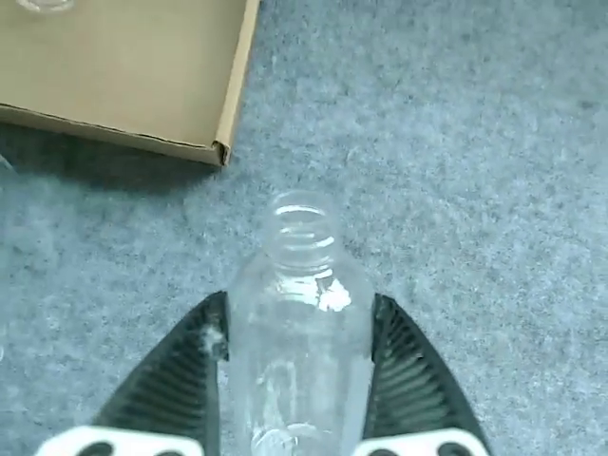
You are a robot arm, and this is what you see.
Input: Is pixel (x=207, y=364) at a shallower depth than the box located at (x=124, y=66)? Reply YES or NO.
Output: YES
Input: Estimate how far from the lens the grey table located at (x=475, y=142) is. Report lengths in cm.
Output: It's 24.9 cm away.
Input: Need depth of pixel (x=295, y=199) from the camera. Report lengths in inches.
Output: Roughly 9.0 in.
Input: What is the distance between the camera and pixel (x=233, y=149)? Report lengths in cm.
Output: About 22.6 cm.
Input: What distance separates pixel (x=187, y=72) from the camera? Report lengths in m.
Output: 0.225 m.
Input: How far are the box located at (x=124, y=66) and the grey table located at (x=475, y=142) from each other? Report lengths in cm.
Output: About 19.5 cm.
